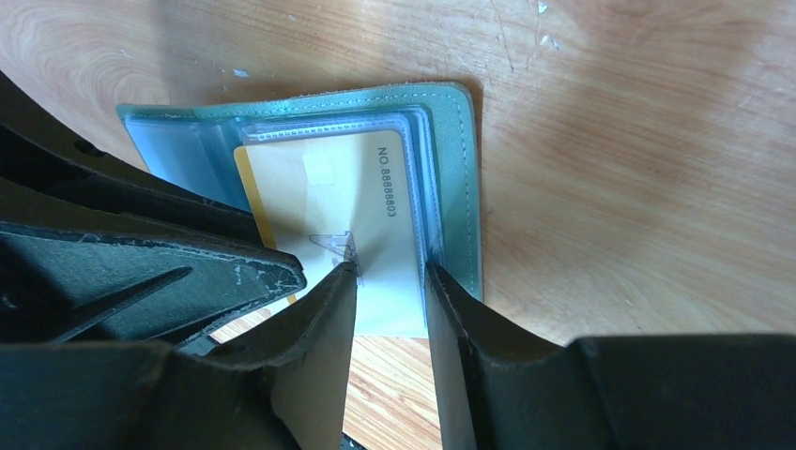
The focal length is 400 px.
what sideways move puts the gripper in line with the card holder at (186, 138)? No need to be exact.
Answer:
8cm left
The card holder at (186, 138): still ahead of the fingertips after they advance 7cm in the direction they face? Write 1 for yes and 0 for no.
Answer:
0
Measure the gap from the fingertips to the yellow card at (324, 183). No need to be exact.
Answer:
4cm
